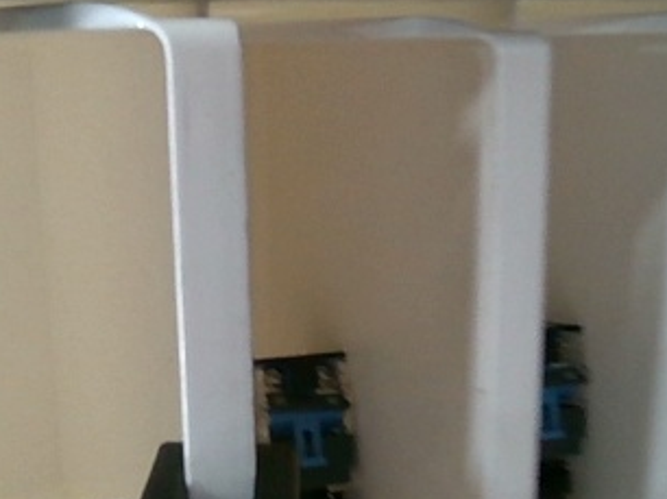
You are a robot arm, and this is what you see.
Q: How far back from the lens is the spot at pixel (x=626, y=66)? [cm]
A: 22.4 centimeters
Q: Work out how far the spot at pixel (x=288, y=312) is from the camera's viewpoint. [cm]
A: 28.6 centimeters
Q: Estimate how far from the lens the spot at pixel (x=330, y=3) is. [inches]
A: 5.8 inches
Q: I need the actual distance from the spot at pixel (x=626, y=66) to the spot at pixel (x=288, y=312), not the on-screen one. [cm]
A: 13.1 centimeters
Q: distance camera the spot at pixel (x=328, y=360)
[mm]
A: 261 millimeters
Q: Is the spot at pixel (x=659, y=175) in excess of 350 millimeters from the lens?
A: no
